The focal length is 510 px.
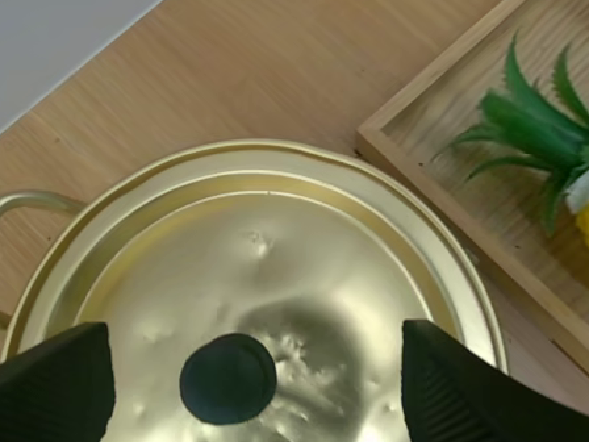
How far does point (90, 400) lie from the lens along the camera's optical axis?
10.7 centimetres

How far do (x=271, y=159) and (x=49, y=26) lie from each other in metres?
0.159

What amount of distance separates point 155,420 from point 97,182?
0.493ft

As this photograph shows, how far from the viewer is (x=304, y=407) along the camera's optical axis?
0.539 ft

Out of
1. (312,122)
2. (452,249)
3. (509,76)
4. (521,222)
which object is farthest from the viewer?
(312,122)

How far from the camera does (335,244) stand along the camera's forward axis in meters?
0.181

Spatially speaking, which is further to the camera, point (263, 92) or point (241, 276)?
point (263, 92)

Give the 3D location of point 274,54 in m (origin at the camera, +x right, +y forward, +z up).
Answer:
(-0.011, 0.283, 0.093)

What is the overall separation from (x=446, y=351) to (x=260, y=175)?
0.110 meters

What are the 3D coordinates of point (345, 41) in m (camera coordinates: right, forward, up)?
(0.028, 0.280, 0.099)

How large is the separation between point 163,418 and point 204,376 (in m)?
0.036

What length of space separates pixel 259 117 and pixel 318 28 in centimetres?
6.2

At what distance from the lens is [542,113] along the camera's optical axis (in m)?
0.199

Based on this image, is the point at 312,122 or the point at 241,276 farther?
the point at 312,122

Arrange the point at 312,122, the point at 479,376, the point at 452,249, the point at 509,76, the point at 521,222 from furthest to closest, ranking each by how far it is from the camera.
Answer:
1. the point at 312,122
2. the point at 521,222
3. the point at 509,76
4. the point at 452,249
5. the point at 479,376

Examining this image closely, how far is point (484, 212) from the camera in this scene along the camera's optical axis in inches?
9.43

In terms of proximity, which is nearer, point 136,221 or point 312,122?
point 136,221

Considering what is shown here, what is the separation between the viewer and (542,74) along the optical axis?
0.253 metres

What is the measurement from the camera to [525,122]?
191 millimetres

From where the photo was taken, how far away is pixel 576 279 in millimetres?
227

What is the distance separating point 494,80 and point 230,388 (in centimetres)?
20.2

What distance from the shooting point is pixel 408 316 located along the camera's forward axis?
0.172 meters

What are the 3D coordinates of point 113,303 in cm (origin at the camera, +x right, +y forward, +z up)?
(-6.4, 18.4, -2.9)
